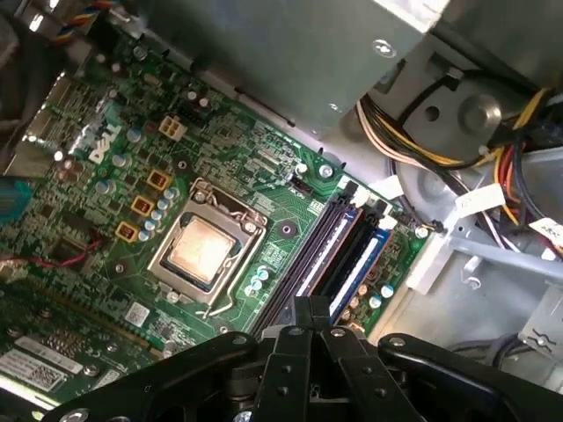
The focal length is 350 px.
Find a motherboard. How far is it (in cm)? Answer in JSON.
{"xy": [171, 229], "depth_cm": 21.0}
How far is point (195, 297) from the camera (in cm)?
21.3
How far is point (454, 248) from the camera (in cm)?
21.7
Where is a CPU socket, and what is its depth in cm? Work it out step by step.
Position in the image: (212, 242)
Edges: (181, 296), (235, 199)
Size in pixels = sqrt((235 - 181)^2 + (296 - 199)^2) = 111 px
Actual size ≈ 6.8 cm
Distance = focal length * actual size / size in pixels = 350 * 6.8 / 111 = 21.4 cm
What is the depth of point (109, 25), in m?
0.19
